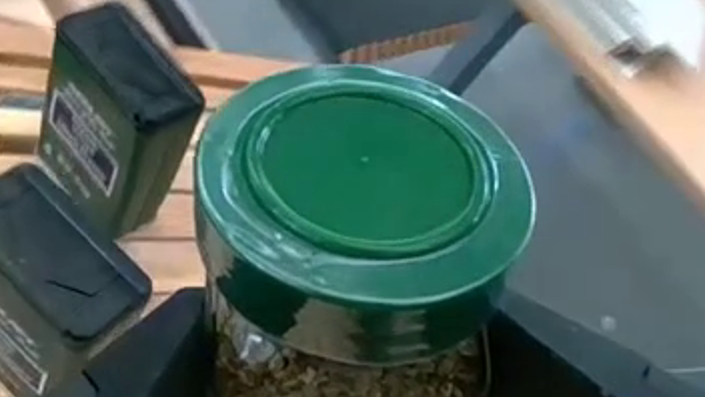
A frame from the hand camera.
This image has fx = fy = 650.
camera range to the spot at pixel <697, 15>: 1.25 metres
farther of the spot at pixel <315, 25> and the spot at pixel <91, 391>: the spot at pixel <315, 25>
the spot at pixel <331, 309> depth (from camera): 0.07 metres
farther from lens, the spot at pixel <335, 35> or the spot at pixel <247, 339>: the spot at pixel <335, 35>
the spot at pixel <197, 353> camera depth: 0.09 metres
